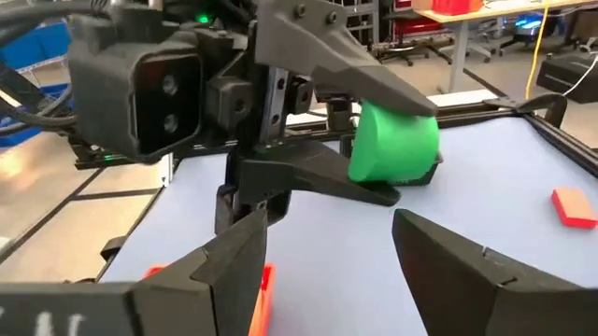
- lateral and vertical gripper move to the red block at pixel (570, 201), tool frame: Right 335 mm; down 117 mm.
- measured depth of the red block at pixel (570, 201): 383 mm.
